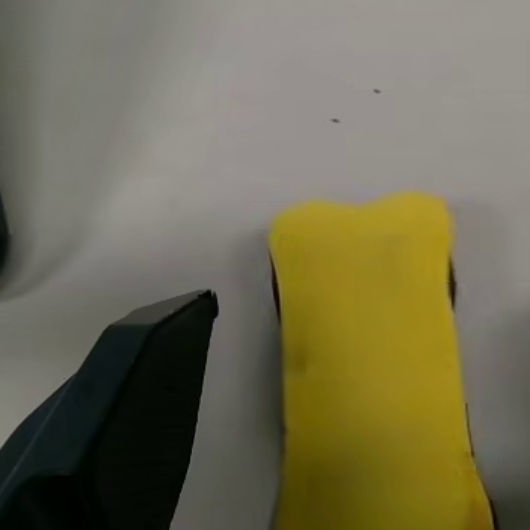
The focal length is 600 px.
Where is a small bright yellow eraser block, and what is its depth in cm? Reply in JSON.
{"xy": [382, 503], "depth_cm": 8.9}
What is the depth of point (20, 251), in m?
0.125
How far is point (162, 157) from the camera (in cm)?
13.4
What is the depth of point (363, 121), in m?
0.139
